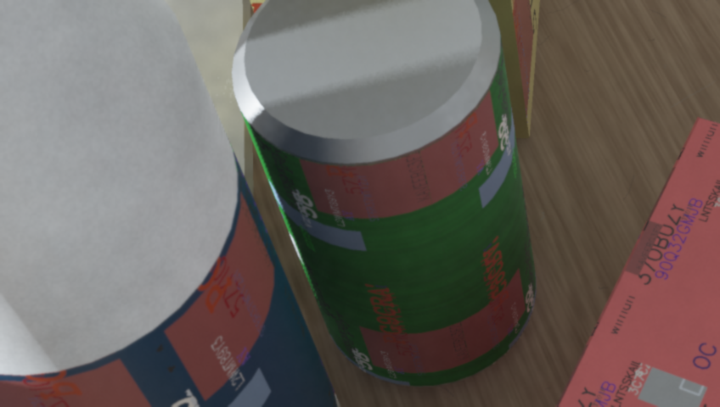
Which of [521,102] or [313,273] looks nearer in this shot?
[313,273]

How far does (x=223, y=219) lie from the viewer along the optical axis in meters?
0.28

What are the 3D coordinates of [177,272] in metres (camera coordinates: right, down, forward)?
(-0.034, 0.013, 0.273)

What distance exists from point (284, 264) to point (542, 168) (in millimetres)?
89

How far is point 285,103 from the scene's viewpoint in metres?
0.34

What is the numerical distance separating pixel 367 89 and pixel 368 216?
0.03m

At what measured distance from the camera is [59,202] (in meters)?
0.24

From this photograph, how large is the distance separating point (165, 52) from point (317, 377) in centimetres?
12.3

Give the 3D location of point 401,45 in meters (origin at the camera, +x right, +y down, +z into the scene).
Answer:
(0.010, -0.038, 0.344)

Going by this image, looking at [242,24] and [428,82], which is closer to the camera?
[428,82]

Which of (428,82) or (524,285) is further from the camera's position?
(524,285)

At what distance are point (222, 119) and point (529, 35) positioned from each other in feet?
0.35

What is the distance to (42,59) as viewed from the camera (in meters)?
0.23

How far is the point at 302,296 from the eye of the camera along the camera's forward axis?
0.45 m

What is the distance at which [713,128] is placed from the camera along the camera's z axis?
0.37 m

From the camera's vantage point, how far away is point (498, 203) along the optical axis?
371 mm

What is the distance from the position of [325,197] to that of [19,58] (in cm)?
12.5

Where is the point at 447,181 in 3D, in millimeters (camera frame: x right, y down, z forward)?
(21, -5, 345)

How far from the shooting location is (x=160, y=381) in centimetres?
29.0

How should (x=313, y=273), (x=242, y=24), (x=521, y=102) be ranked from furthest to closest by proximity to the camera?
(x=242, y=24) > (x=521, y=102) > (x=313, y=273)

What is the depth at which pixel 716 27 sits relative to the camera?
48.5 centimetres

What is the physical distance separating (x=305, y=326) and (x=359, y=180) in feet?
0.14

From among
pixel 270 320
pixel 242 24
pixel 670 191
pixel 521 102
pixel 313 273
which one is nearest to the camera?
pixel 270 320
